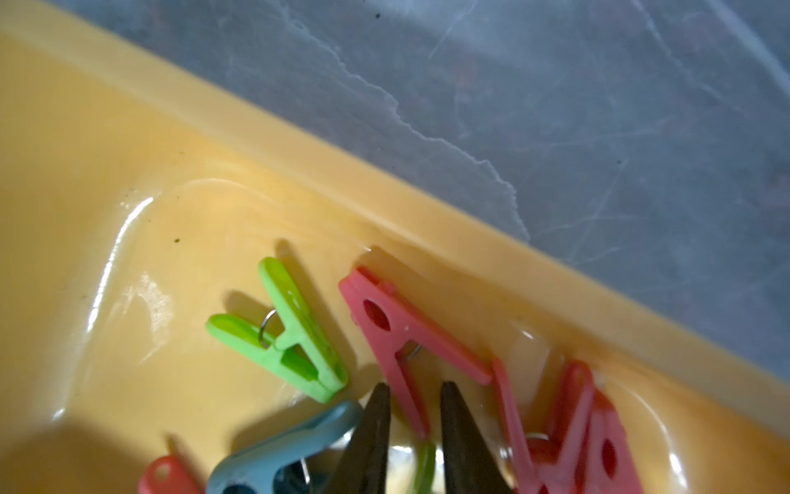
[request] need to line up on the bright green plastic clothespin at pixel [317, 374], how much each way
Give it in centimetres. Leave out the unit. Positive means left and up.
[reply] +3.1, +0.7
